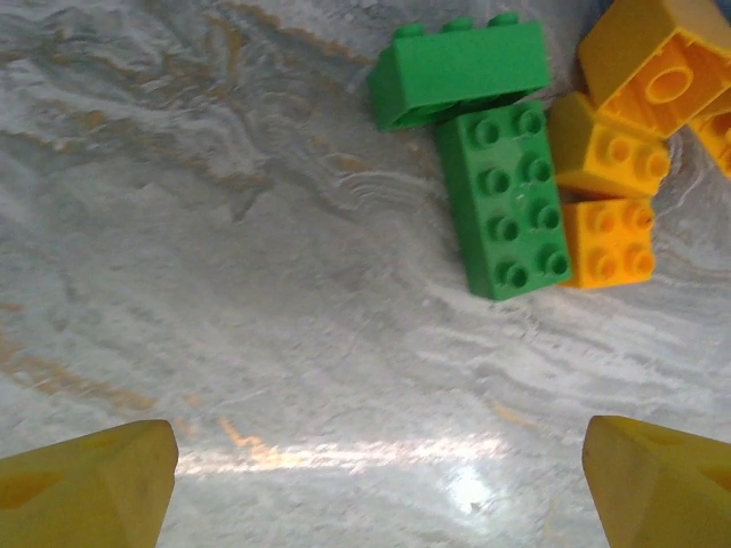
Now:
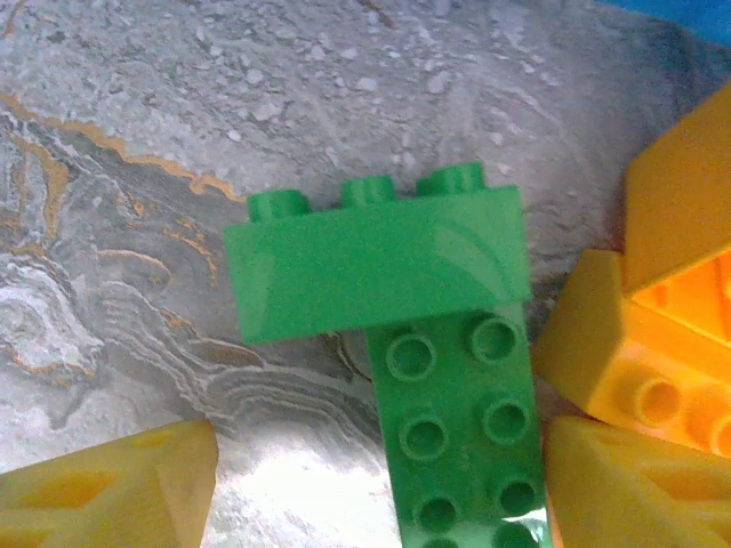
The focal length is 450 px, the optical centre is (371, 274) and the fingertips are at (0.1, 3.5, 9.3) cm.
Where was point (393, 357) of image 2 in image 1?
[475, 134]
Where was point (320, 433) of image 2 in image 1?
[411, 218]
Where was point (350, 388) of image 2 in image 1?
[428, 186]
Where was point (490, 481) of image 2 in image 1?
[535, 210]
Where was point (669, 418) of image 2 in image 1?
[625, 158]
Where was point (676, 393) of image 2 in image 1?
[627, 146]
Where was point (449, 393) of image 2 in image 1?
[509, 155]
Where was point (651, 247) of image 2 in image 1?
[604, 78]
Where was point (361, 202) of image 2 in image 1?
[459, 32]
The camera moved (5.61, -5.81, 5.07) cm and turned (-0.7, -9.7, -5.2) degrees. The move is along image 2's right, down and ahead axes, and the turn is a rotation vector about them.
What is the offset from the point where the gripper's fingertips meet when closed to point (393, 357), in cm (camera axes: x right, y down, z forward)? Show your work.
Same point in image 1: (475, 134)
Lens distortion: small
With the camera's turn undone = (475, 134) rotated by (0.7, 9.7, 5.2) degrees = (574, 134)
Shift in y = 134 - 357 = -223 px
Pixels from centre = 134 - 274 = -140 px
Depth = (focal length * move down - pixels from centre * move ahead) / shift = (450 * (-5.81) - (-140) * 5.07) / (-223) = (-2614.5 - (-709.8)) / (-223) = -1904.7 / (-223) = 8.5 cm
Right of the camera = (x - centre x) * depth / focal length = (393 - 371) * 8.5 / 450 = 0.4 cm
Down from the camera = (y - centre y) * depth / focal length = (357 - 274) * 8.5 / 450 = 1.6 cm
Offset = (right, down, depth) - fingertips = (0.4, 1.6, 8.5) - (0.1, 3.5, 9.3) = (0.3, -1.9, -0.8) cm
Between the fingers? no
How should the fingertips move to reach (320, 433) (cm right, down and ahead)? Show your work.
Same point in image 1: (411, 218)
Lens distortion: small
With the camera's turn undone = (411, 218) rotated by (0.7, 9.7, 5.2) degrees = (495, 218)
Shift in y = 218 - 433 = -215 px
Pixels from centre = 218 - 274 = -56 px
Depth = (focal length * move down - pixels from centre * move ahead) / shift = (450 * (-5.81) - (-56) * 5.07) / (-215) = (-2614.5 - (-283.92)) / (-215) = -2330.58 / (-215) = 10.8 cm
Right of the camera = (x - centre x) * depth / focal length = (320 - 371) * 10.8 / 450 = -1.2 cm
Down from the camera = (y - centre y) * depth / focal length = (433 - 274) * 10.8 / 450 = 3.8 cm
Offset = (right, down, depth) - fingertips = (-1.2, 3.8, 10.8) - (0.1, 3.5, 9.3) = (-1.3, 0.3, 1.5) cm
Between the fingers? maybe
